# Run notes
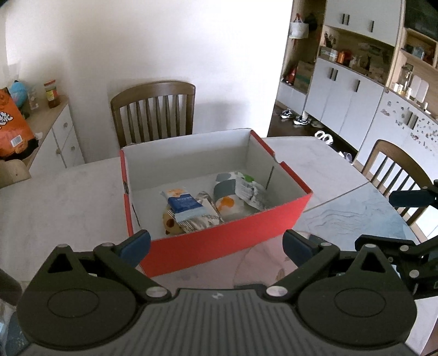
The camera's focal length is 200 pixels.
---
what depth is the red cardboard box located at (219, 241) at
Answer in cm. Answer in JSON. {"value_cm": 27.7}
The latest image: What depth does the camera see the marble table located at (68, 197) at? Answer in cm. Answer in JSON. {"value_cm": 38.1}
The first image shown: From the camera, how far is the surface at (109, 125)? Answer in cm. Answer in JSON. {"value_cm": 100.8}
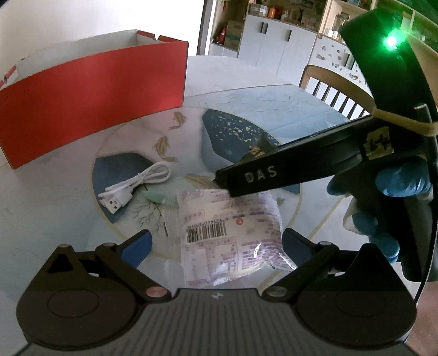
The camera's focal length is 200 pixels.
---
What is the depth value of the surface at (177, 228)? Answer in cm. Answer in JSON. {"value_cm": 16.6}
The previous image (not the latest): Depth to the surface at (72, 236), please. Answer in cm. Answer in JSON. {"value_cm": 31.4}
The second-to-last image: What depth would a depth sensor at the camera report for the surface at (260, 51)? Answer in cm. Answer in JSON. {"value_cm": 104.0}
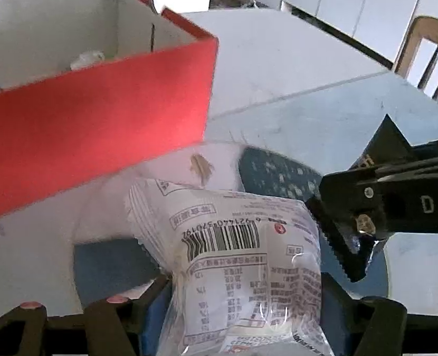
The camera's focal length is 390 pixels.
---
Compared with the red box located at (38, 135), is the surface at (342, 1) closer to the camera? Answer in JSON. {"value": false}
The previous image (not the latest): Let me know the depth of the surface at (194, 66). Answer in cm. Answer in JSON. {"value_cm": 47.3}
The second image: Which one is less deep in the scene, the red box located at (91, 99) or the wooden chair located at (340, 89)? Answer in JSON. {"value": "red box"}
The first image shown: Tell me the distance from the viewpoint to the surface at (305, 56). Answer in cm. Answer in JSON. {"value_cm": 236.4}
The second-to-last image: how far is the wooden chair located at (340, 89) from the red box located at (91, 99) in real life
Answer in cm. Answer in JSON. {"value_cm": 102.7}
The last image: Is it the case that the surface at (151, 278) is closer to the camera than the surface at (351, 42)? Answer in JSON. {"value": true}
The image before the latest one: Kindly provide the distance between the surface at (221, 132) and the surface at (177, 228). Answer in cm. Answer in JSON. {"value_cm": 15.5}
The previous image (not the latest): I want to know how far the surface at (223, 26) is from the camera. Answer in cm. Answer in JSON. {"value_cm": 237.7}
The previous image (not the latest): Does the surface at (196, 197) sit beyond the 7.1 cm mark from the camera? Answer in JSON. {"value": true}
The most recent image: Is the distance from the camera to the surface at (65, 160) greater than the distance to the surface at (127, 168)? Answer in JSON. {"value": false}
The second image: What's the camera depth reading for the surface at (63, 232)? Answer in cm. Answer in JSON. {"value_cm": 13.9}
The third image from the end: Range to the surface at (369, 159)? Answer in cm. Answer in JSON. {"value_cm": 86.8}
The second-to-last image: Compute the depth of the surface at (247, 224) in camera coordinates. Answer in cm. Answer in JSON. {"value_cm": 12.8}
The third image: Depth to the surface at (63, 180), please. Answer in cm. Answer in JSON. {"value_cm": 30.3}
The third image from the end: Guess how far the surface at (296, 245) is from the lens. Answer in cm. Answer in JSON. {"value_cm": 11.0}
